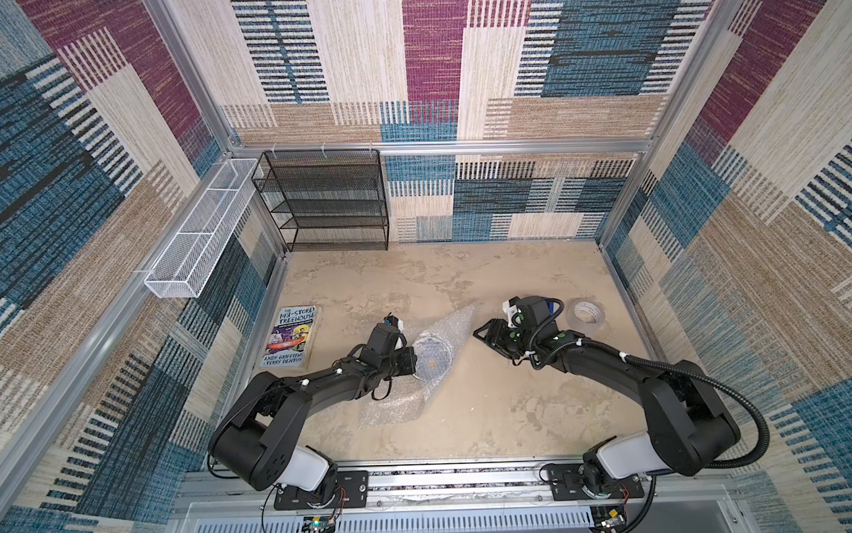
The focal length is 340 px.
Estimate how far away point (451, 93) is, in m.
0.862
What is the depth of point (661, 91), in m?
0.865
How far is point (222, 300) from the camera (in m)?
0.925
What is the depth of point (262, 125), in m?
0.914
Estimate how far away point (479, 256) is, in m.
1.203
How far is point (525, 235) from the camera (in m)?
1.259
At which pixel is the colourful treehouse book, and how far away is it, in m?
(292, 328), 0.992 m
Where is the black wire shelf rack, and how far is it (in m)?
(318, 200), 1.121 m
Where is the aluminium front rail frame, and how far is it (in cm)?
(455, 497), 74.5 cm
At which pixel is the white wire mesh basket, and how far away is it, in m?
(188, 261), 0.729 m
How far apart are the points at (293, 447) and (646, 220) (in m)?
1.097
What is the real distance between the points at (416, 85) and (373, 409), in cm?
82.1
